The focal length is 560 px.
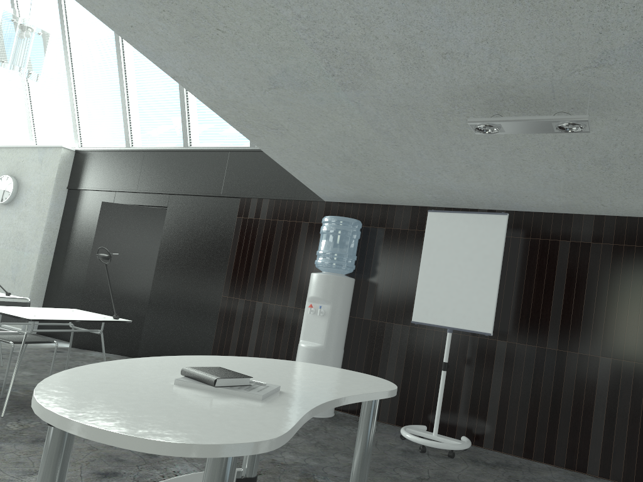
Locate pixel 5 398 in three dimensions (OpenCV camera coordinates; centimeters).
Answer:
(-232, 116, 409)

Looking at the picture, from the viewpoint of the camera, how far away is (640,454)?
13.4 ft

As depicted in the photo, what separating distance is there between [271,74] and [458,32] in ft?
3.98

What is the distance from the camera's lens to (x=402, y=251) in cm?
516

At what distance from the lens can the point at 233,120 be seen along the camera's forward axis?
13.6 feet

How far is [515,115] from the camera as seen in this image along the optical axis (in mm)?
3226

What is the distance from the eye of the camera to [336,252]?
4.98 meters

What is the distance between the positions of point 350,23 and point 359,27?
5 centimetres

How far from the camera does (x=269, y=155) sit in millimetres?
4702

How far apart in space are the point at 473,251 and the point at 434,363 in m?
1.09

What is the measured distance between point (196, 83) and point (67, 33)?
4.80m

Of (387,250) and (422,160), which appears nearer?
(422,160)

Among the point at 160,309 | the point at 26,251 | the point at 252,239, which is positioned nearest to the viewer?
the point at 252,239

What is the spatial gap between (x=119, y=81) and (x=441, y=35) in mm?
5461

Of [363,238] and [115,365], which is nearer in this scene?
[115,365]

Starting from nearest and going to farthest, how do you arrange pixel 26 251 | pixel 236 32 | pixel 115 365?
pixel 115 365
pixel 236 32
pixel 26 251

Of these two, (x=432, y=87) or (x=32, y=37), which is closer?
(x=432, y=87)

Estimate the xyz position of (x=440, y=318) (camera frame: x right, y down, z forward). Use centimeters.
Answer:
(96, 63, 450)

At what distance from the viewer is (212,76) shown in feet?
11.7

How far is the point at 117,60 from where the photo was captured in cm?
699

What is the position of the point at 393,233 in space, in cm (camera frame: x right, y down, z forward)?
(68, -7, 523)

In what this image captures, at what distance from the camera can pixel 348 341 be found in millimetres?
5275

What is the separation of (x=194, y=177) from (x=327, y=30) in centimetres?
401
